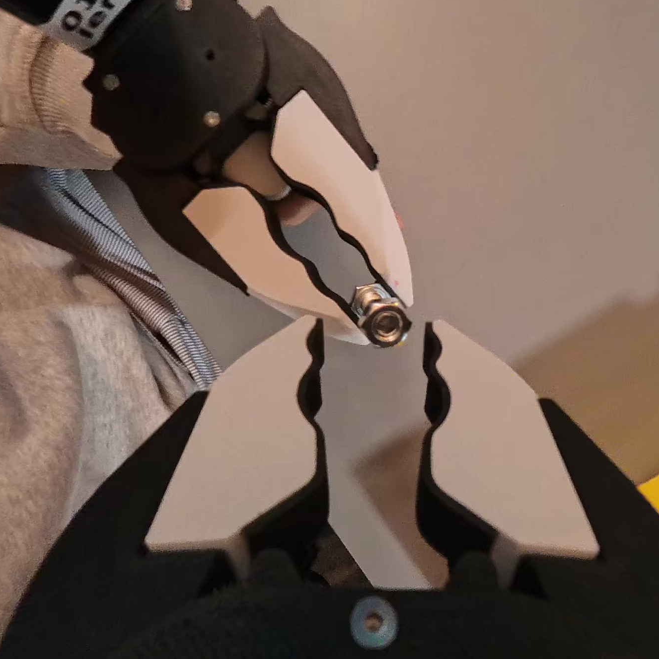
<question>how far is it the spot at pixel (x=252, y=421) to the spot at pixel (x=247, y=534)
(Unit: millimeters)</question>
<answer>Approximately 26 mm.</answer>
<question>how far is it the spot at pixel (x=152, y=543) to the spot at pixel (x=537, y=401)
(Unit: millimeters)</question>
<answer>Approximately 81 mm.</answer>
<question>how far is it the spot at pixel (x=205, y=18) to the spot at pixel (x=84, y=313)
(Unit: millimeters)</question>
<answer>Approximately 229 mm.</answer>
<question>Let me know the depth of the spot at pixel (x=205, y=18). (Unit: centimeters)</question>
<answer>About 16.2 cm from the camera.</answer>
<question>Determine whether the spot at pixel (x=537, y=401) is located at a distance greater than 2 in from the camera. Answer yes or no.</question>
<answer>Yes</answer>
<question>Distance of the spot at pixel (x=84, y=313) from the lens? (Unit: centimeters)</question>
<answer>Its depth is about 31.8 cm.</answer>
